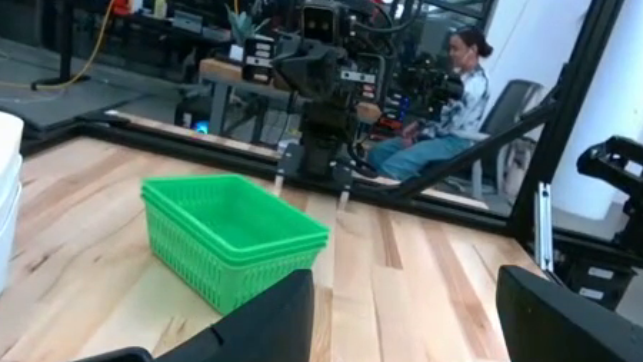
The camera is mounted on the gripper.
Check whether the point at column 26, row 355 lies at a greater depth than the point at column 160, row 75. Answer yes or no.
no
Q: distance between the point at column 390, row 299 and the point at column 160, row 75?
417.1 cm
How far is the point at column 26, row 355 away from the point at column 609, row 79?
416.3 cm
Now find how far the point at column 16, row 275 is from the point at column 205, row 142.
46.4 cm
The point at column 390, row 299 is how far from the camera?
50.0 cm
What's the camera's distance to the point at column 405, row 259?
61.1 cm
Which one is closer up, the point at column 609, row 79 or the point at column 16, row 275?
the point at column 16, row 275
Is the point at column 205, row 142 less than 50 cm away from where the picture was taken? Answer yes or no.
no
